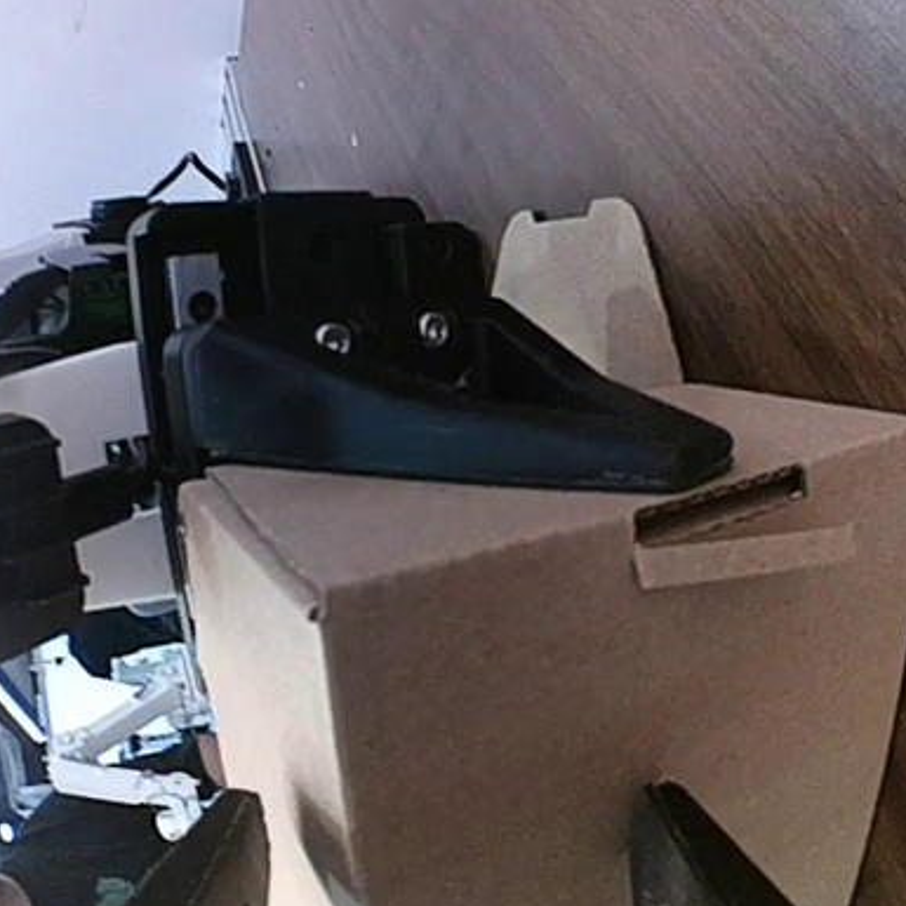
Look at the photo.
end effector move to the cardboard @ (460, 674) (L/R, U/D, F/B) ... right: 1 mm, then up: 29 mm, then back: 1 mm
